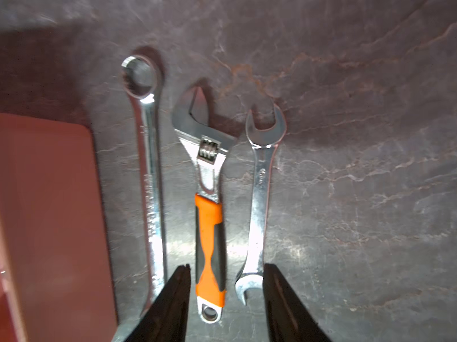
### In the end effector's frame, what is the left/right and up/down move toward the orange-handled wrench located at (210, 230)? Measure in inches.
Move 0.5 in to the left and 1.4 in down.

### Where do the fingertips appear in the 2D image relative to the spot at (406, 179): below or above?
The fingertips appear below the spot at (406, 179) in the 2D image.

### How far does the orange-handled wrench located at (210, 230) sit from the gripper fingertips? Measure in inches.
About 3.0 in straight-line.

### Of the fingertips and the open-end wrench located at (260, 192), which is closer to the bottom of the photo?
The fingertips are nearer the bottom of the photo than the open-end wrench located at (260, 192).

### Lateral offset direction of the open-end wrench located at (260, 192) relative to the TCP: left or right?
Right for the open-end wrench located at (260, 192).

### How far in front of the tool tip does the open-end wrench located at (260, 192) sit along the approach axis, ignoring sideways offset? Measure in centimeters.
About 7.9 cm along the axis.

